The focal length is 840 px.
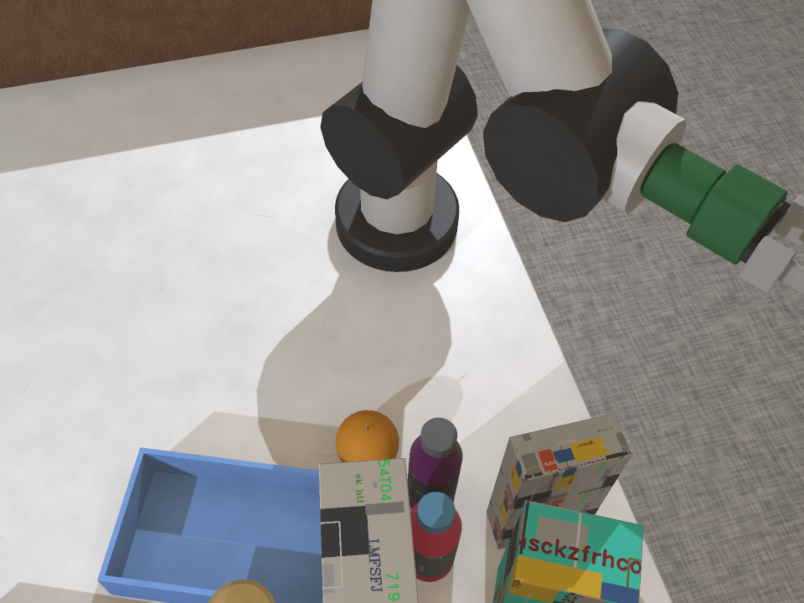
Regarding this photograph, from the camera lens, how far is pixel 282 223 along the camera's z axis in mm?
982

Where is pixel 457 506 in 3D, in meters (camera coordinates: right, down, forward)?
(0.053, 0.194, 0.798)

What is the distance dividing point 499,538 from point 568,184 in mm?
326

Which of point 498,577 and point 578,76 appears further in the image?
point 498,577

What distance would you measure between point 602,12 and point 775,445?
119.5cm

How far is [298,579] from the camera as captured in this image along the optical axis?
29.70 inches

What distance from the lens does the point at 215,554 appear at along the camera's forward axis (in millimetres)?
765

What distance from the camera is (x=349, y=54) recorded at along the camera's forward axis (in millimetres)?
1145

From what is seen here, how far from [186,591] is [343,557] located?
0.272 m

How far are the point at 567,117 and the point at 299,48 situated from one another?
63.5 cm

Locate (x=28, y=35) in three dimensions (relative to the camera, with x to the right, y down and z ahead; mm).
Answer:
(-462, -329, 1042)

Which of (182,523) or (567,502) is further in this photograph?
(182,523)

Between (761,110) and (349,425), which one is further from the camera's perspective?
(761,110)

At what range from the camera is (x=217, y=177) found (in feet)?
3.342

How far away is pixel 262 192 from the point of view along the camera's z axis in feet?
3.304

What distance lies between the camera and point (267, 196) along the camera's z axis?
100.4cm

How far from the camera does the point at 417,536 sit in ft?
2.249
